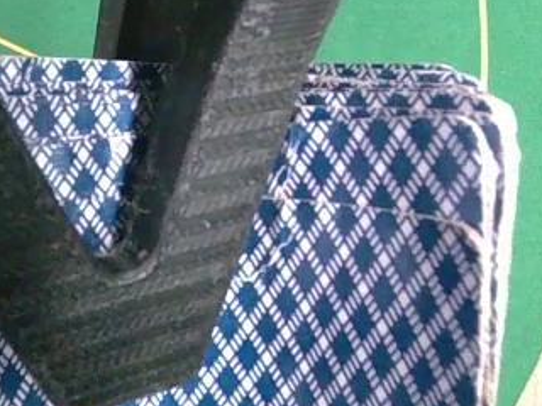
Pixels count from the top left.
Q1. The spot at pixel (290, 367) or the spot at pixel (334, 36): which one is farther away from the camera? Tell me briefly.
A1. I'd go with the spot at pixel (334, 36).

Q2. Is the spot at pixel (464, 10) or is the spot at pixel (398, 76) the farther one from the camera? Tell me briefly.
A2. The spot at pixel (464, 10) lies farther out.

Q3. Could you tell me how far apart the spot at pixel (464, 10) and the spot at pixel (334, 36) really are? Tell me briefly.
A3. Around 4.0 cm.

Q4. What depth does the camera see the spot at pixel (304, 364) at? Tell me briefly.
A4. I'd estimate 5.9 cm.

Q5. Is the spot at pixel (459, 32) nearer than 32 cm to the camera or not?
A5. yes

